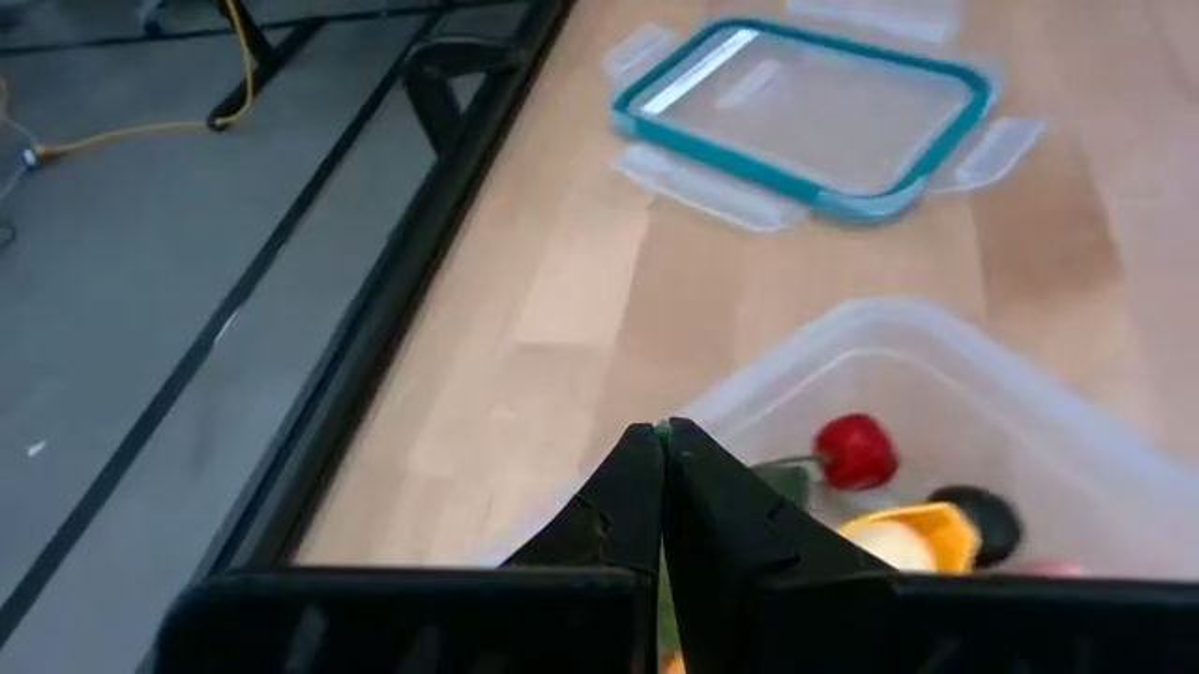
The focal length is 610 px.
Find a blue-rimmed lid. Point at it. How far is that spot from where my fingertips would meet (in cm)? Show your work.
Where the fingertips would meet: pixel (661, 449), depth ≈ 11.0 cm
Blue-rimmed lid: pixel (827, 115), depth ≈ 30.4 cm
Ahead = object depth - fingertip depth = 30.4 - 11.0 = 19.4 cm
Right of the fingertips ≈ 10.2 cm
Down from the fingertips ≈ -13.4 cm
Total distance = √(ahead² + right² + down²) = √(19.4² + 10.2² + (-13.4)²) = 25.7 cm
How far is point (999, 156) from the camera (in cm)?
26.3
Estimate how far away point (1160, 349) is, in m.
0.206
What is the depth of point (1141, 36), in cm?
30.2
